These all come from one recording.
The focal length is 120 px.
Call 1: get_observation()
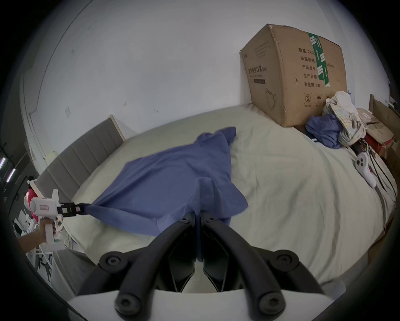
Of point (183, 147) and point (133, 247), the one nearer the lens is point (133, 247).
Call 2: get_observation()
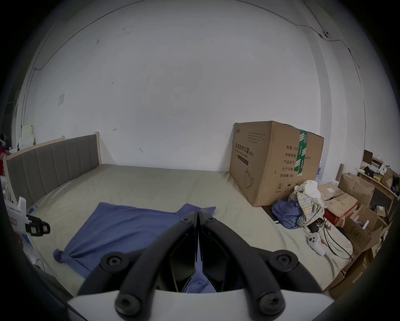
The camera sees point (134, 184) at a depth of 76 cm.
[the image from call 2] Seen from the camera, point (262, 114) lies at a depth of 107 cm.
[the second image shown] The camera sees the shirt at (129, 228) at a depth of 39 cm.
